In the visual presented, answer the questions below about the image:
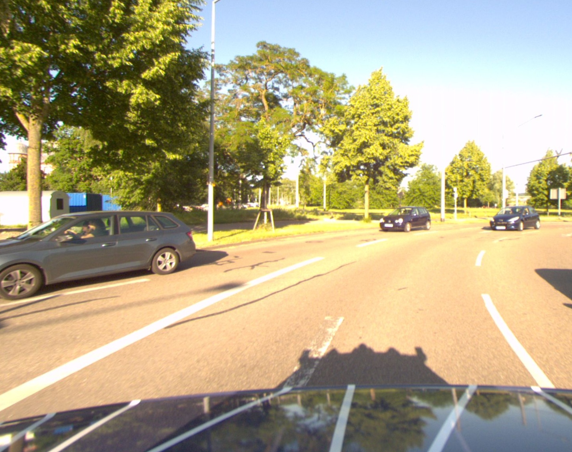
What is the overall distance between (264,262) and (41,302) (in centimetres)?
503

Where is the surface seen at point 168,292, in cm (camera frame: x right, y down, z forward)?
(-217, 126, 760)

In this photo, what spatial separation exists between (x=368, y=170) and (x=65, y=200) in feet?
74.7

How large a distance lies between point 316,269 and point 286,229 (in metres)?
12.8

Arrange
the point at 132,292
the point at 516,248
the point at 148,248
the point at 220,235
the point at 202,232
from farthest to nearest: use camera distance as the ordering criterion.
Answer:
1. the point at 202,232
2. the point at 220,235
3. the point at 516,248
4. the point at 148,248
5. the point at 132,292

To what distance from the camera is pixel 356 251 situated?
12.1 meters

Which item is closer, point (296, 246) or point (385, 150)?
point (296, 246)

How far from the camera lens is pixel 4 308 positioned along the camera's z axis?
6750 mm

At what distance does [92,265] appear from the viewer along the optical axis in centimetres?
760

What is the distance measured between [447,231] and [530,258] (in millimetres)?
10575

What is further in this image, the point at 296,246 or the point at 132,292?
the point at 296,246

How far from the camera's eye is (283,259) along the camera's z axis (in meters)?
11.1

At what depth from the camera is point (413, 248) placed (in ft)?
40.9

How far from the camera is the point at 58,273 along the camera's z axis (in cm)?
723

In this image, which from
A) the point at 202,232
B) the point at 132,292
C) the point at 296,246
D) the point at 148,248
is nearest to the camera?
the point at 132,292

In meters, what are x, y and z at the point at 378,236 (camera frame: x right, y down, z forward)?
(4.85, 0.52, 17.83)

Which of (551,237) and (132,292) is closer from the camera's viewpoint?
(132,292)

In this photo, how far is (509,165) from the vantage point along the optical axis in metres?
30.8

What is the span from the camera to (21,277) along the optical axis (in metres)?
6.88

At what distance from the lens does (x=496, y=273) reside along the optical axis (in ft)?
24.9

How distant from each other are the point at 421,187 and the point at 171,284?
212ft

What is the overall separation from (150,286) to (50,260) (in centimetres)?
176

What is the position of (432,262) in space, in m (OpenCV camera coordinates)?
(4.18, 1.03, 9.62)
